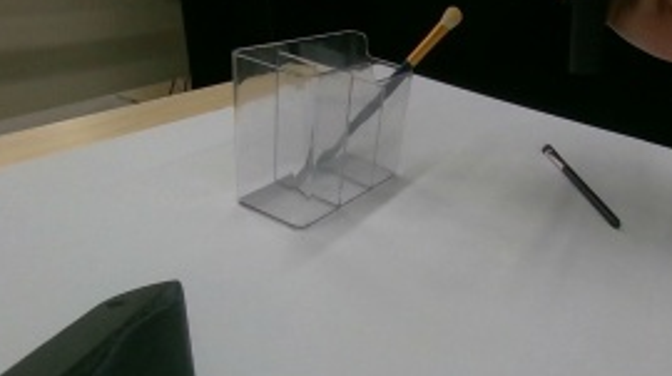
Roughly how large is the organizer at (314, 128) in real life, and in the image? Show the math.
True size ≈ 12.6 cm
Edge pixels: (320, 37), (326, 213)
Size in pixels = sqrt((326 - 320)^2 + (213 - 37)^2) = 176 px
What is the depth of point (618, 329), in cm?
31.5
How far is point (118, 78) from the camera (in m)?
1.58
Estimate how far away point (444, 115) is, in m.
0.59
